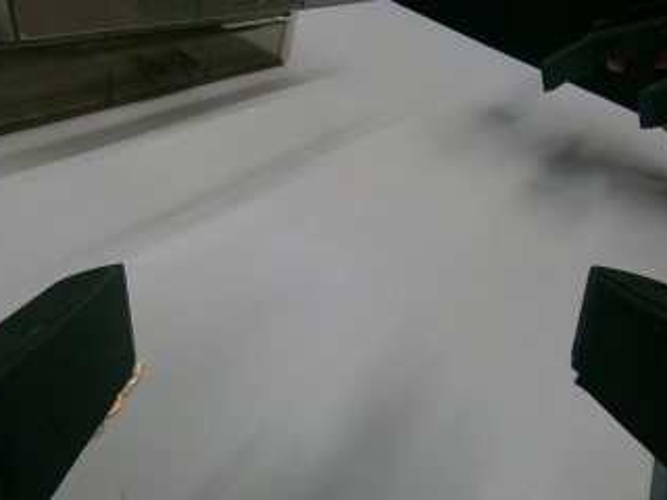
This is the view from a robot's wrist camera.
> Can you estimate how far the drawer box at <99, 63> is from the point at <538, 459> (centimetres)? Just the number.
27.0
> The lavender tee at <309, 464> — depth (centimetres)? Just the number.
not found
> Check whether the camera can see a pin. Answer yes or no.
no
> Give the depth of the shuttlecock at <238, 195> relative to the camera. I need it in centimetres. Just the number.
shuttlecock not found
